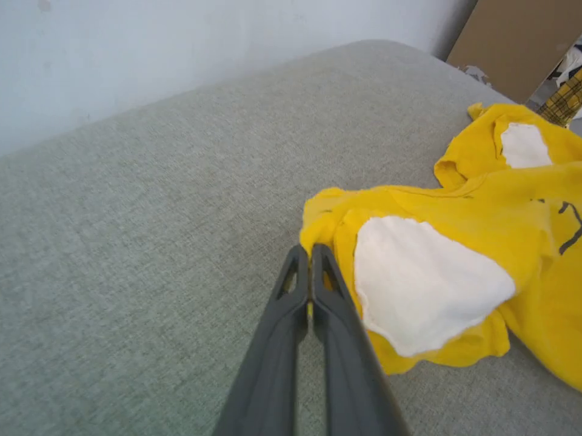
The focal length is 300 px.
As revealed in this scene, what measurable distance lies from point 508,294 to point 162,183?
19.6 centimetres

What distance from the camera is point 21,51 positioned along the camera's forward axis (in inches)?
10.39

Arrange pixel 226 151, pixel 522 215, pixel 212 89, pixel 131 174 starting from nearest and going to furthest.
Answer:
pixel 522 215
pixel 131 174
pixel 226 151
pixel 212 89

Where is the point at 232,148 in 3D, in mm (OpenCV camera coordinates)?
(-43, -52, 227)

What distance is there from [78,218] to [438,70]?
43.3 centimetres

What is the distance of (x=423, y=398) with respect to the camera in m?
0.136

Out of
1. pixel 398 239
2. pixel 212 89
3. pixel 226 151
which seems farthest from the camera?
pixel 212 89

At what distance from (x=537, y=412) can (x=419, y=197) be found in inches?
4.96

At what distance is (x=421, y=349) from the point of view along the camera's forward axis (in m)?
0.109

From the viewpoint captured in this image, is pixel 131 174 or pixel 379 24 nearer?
pixel 131 174

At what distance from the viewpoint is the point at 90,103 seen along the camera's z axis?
334 millimetres

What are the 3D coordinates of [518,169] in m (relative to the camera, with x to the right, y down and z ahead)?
(0.163, -0.035, 0.200)

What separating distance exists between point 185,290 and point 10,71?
27.9 cm

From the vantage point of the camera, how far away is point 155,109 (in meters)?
0.253

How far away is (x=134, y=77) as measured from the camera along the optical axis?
34.3 cm

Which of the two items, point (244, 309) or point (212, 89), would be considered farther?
point (212, 89)

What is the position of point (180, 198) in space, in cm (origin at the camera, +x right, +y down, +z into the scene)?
(-6.7, -1.2, 19.0)

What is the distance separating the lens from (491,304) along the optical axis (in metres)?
0.112

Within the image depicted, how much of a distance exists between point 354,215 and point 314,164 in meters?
0.102

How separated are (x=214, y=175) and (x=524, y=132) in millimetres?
278

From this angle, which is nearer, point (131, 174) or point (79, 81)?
point (131, 174)

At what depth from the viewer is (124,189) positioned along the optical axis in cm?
19.1

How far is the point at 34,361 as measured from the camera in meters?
0.129
